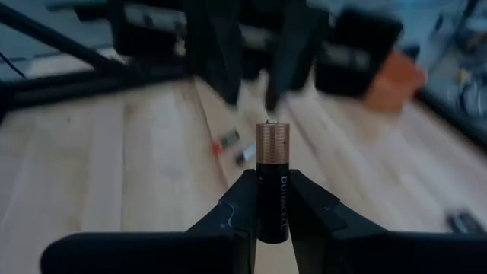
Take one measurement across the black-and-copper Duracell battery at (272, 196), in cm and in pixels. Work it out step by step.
Actual size: about 4.7 cm
Edges: (272, 121), (273, 243)
Size in the image = sqrt((273 - 272)^2 + (243 - 121)^2) = 122 px
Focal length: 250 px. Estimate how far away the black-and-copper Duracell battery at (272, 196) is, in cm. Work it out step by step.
Distance = focal length * actual size / size in the image = 250 * 4.7 / 122 = 9.6 cm
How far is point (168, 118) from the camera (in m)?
0.42
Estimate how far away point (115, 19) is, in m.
0.15
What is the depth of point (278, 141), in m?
0.09
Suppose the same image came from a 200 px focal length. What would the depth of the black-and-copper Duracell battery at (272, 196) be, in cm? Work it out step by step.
Distance = focal length * actual size / size in the image = 200 * 4.7 / 122 = 7.7 cm
